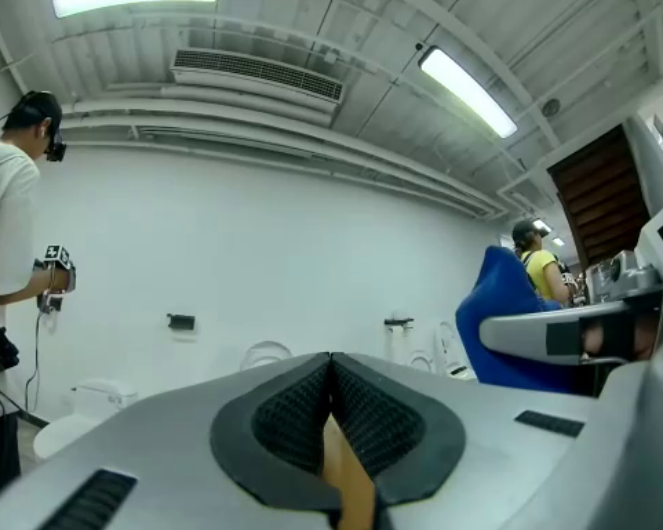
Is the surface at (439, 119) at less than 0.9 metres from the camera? Nope.
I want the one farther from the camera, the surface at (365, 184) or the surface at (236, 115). It's the surface at (365, 184).
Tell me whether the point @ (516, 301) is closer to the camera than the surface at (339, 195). Yep.
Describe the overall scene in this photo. The view looks past a dark-padded gripper into a white-walled room with bathroom fixtures along the wall and exposed pipes overhead. A person in a white shirt stands on the left wearing head-mounted gear and holding a device. On the right, someone in a yellow top and dark cap is near a blue chair and some equipment.
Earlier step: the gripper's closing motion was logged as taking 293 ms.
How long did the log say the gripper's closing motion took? 293 ms
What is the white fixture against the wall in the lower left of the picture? It is a toilet.
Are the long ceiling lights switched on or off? Switched on
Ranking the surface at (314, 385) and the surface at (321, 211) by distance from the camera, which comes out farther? It's the surface at (321, 211).
